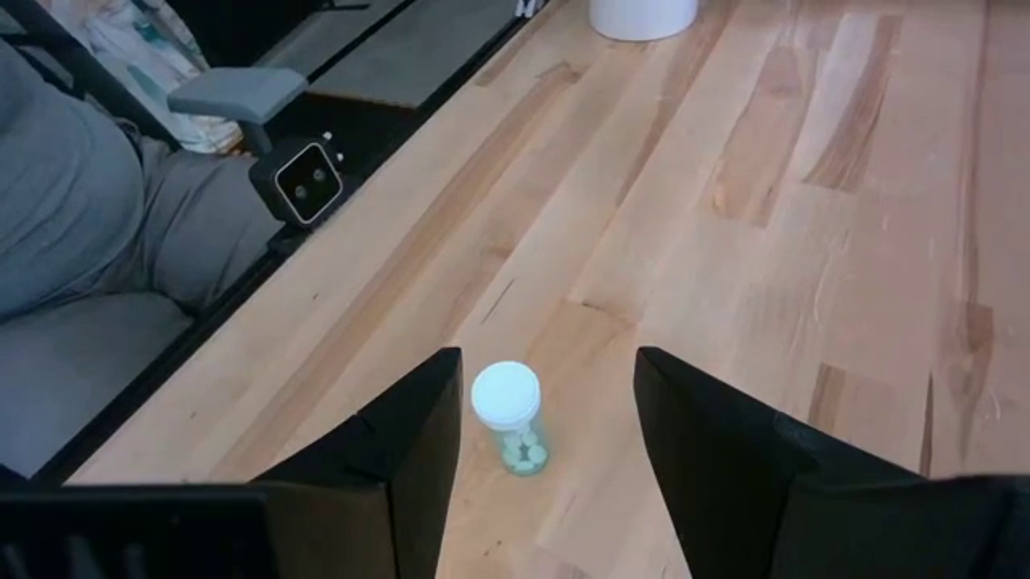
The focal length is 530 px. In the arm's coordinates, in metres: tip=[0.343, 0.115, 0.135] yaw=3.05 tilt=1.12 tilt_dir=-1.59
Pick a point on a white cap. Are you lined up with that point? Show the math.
White cap: pixel (507, 414)
Spot straight below the gripper: (588, 570)
Error right in the image ≈ -0.024 m
Error up in the image ≈ 0.038 m
Image right, in the arm's axes = (cos(yaw), sin(yaw)) = (cos(3.05), sin(3.05)) = (-0.996, 0.091)
Image up, in the arm's axes = (-sin(yaw), cos(yaw)) = (-0.091, -0.996)
Move = error right × image right + error up × image up = -0.024 × (-0.996, 0.091) + 0.038 × (-0.091, -0.996) = (0.020, -0.040) m
New position = tip + move = (0.343, 0.115) + (0.020, -0.040) = (0.363, 0.075) m
Distance to move = √(0.020² + (-0.040)²) = 0.045 m
Lined up (within 0.02 m)? 0.045 ≥ 0.02, so no
